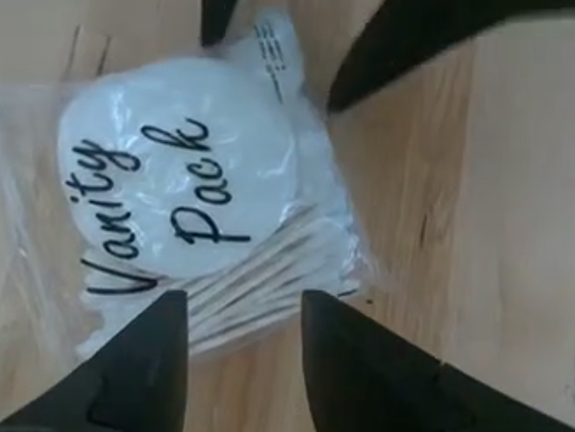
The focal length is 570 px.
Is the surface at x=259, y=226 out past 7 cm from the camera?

yes

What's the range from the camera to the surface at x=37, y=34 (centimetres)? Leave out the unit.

17.0

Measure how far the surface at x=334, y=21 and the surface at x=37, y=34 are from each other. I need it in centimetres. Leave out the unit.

9.8

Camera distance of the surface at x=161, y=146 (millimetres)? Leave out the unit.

143

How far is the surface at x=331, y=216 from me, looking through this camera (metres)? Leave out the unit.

0.163

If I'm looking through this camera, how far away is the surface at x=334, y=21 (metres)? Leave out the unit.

0.194

